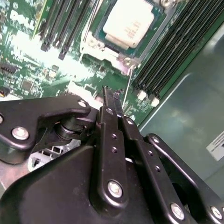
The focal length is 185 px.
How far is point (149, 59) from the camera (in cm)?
21.4
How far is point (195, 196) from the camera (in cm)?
8.8
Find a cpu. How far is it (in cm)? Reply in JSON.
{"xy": [128, 22], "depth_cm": 18.9}
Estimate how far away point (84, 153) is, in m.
0.082
